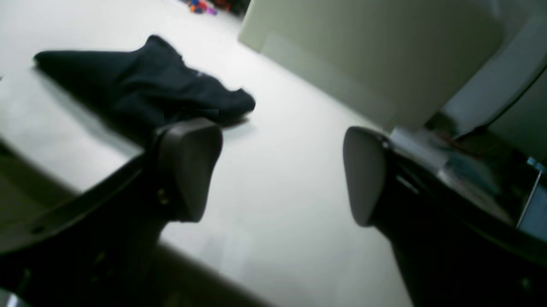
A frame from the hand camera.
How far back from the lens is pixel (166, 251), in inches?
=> 8.0 inches
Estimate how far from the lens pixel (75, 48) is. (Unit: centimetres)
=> 34.8 centimetres
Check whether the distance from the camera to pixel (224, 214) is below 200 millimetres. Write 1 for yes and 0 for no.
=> 0
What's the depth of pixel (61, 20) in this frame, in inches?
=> 15.1 inches
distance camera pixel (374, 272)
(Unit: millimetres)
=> 288 millimetres
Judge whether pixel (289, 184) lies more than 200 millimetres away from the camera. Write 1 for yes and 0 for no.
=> 1
